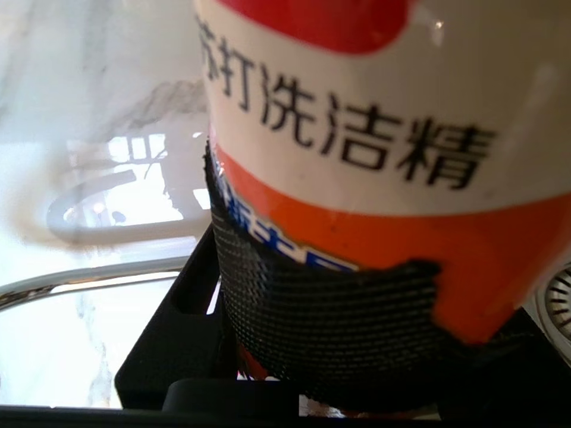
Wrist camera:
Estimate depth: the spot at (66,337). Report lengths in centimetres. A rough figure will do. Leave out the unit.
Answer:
50
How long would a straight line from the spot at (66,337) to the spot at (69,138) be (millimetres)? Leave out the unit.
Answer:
257
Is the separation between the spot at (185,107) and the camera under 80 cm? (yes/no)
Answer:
yes
